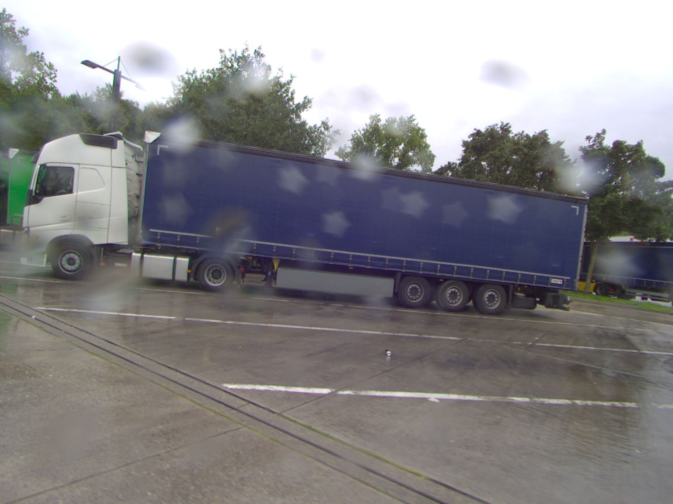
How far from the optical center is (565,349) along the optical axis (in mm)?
8652

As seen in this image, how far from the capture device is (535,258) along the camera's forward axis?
13218 millimetres

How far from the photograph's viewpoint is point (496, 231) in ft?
42.5

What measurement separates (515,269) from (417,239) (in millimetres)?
3429

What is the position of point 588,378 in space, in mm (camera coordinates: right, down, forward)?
(3936, 1912, 6428)

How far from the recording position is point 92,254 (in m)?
11.0

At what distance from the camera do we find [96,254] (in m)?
11.0

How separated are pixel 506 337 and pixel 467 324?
4.79 ft

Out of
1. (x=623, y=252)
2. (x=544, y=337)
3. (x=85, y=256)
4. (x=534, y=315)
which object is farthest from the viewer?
(x=623, y=252)

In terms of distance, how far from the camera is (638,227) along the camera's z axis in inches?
1019

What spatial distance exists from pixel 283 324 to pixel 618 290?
30.2m

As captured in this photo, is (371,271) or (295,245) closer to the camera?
(295,245)

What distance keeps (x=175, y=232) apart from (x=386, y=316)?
19.9 ft

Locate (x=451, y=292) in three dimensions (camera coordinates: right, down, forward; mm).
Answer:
(3595, 1234, 12908)

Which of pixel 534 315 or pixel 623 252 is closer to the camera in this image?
pixel 534 315

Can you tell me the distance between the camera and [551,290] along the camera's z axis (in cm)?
1403

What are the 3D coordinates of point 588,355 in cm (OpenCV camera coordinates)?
(508, 200, 829)

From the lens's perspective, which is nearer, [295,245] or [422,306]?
[295,245]

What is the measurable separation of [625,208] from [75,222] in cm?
3070

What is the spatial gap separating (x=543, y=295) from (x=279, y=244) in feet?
29.3

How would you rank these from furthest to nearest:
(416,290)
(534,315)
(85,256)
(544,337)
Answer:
(534,315), (416,290), (85,256), (544,337)

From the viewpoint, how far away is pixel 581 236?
13.5 meters

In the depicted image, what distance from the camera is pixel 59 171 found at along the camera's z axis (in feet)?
36.2
